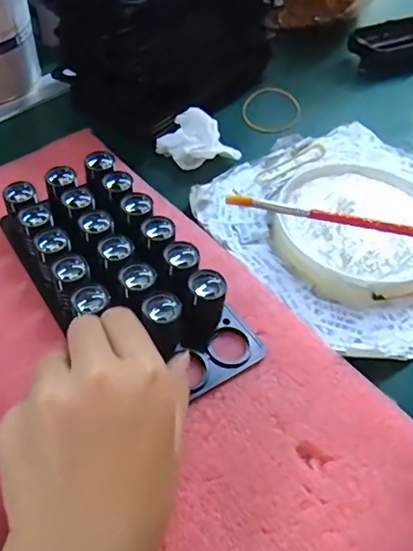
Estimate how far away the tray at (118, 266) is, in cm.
31.8
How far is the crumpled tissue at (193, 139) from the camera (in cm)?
41.3
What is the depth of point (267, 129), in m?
0.473
